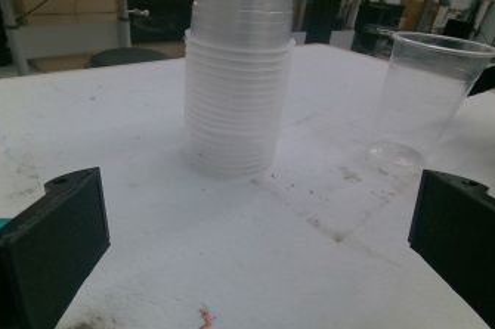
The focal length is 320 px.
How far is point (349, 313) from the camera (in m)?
0.147
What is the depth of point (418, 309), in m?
0.153
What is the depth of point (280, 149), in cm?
27.3
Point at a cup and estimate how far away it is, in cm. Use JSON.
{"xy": [439, 62], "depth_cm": 21.9}
